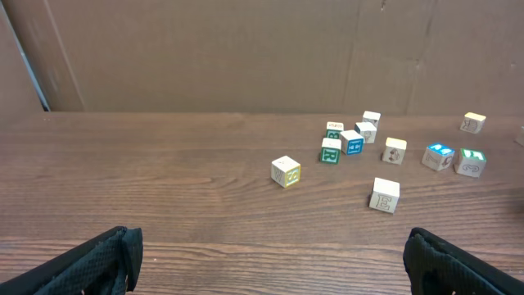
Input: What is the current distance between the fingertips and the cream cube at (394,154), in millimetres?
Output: 400 millimetres.
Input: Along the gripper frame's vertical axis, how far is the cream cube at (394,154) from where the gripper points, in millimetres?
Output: 127 millimetres down.
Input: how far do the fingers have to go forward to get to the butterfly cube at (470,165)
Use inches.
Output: 11.0 inches.
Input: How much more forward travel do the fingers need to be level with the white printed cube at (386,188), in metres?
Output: 0.210 metres.
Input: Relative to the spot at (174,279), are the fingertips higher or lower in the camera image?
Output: Higher.
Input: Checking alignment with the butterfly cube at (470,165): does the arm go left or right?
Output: Right.
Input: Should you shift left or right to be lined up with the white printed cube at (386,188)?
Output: Right.
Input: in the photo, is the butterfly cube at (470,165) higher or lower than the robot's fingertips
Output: Higher.
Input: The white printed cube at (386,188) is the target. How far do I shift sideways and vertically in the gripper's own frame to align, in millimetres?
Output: 158 millimetres to the right, 121 millimetres down.
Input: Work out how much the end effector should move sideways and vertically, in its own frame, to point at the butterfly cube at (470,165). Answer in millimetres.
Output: 316 millimetres to the right, 127 millimetres down.
